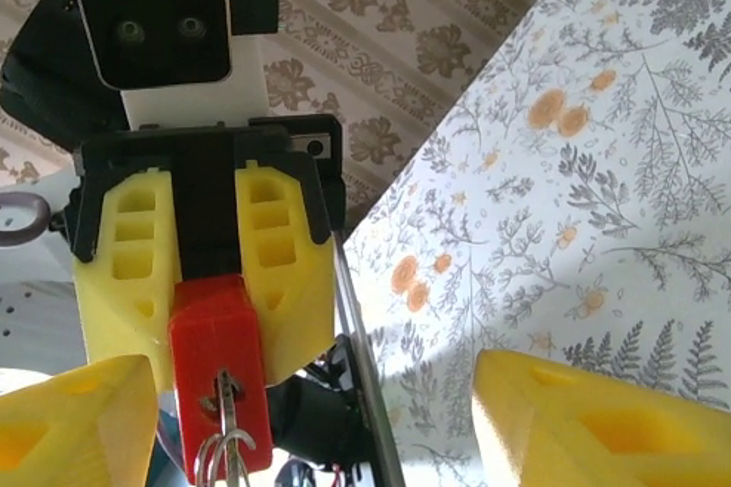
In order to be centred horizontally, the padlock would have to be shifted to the right.
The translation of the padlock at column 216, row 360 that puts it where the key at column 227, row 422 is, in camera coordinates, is 0.3 cm right, 1.3 cm down and 0.3 cm back.
